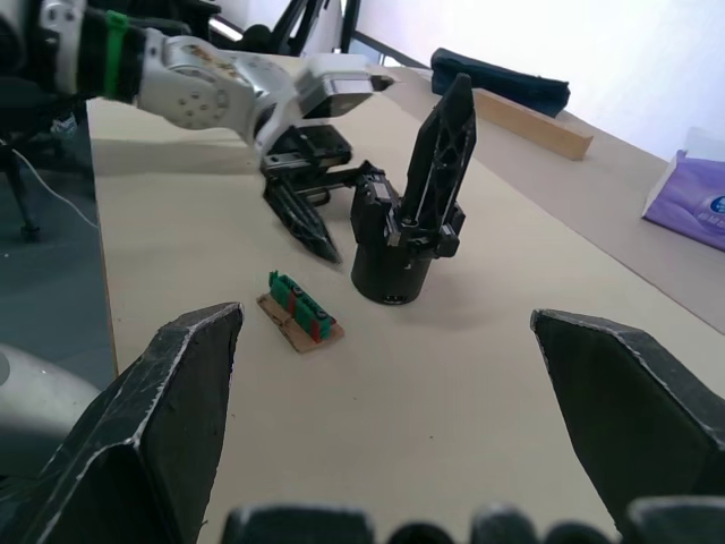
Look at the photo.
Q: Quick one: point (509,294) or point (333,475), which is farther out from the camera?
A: point (509,294)
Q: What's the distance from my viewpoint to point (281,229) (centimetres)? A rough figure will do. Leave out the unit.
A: 32
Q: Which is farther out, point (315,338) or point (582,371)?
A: point (315,338)
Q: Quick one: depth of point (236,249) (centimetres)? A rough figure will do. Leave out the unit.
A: 29
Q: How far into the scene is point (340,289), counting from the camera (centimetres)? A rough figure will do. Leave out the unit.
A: 28
